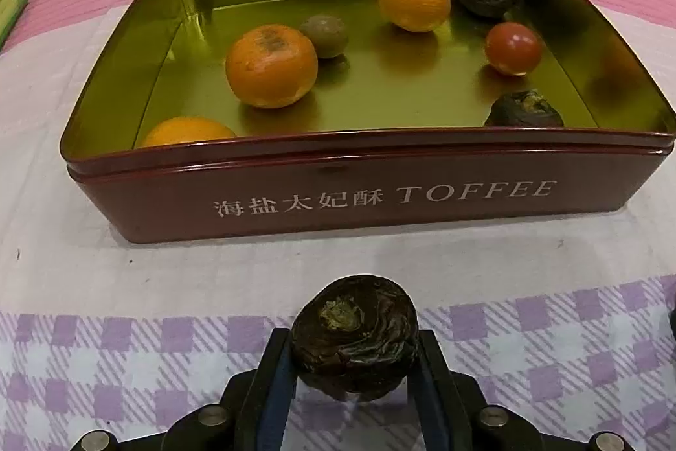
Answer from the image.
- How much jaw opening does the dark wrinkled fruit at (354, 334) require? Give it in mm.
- Edge to edge, the dark wrinkled fruit at (354, 334) spans 35 millimetres.
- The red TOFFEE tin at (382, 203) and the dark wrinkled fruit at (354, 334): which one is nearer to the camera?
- From the camera's viewpoint, the closer of the red TOFFEE tin at (382, 203) and the dark wrinkled fruit at (354, 334) is the dark wrinkled fruit.
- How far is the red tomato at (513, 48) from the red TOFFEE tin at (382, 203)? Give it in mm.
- The real-world distance between the red tomato at (513, 48) and the red TOFFEE tin at (382, 203) is approximately 116 millimetres.
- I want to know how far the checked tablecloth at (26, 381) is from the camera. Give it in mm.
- In camera coordinates, the checked tablecloth at (26, 381) has a depth of 114 millimetres.
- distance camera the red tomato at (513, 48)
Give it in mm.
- Measured from the camera, the red tomato at (513, 48) is 173 millimetres away.
